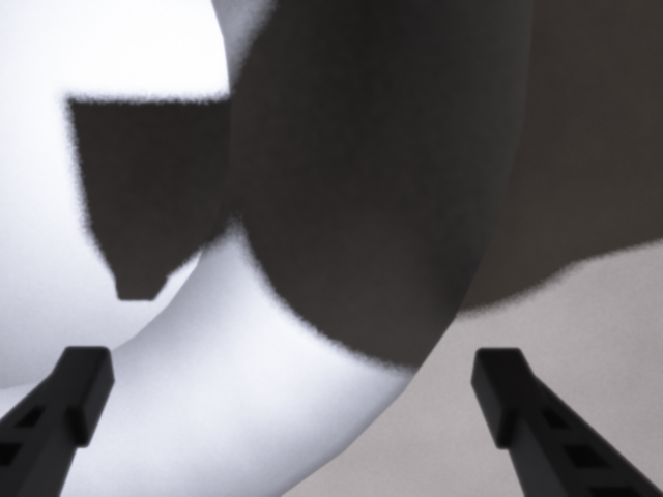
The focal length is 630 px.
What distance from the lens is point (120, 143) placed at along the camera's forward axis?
0.113 metres

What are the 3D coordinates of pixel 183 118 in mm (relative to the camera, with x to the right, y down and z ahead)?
(-27, -23, 112)

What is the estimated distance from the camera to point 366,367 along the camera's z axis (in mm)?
129

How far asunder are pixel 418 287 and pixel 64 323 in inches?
2.92

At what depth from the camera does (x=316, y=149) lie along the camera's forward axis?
110 mm

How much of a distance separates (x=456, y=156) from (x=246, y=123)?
0.037 meters

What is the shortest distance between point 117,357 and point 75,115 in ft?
0.176

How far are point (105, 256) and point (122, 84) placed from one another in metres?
0.035

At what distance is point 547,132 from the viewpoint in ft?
0.398

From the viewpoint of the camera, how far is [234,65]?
0.108 m

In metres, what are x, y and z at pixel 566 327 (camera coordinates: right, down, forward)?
(0.052, 0.018, 0.143)

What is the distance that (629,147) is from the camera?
0.124 metres

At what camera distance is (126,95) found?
0.359ft

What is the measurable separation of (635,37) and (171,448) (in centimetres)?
12.4

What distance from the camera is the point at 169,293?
12.9 centimetres

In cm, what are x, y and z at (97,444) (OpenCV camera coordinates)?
(-5.3, 4.4, 13.9)

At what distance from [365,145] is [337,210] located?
1.3cm

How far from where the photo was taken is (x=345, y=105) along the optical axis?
0.348ft
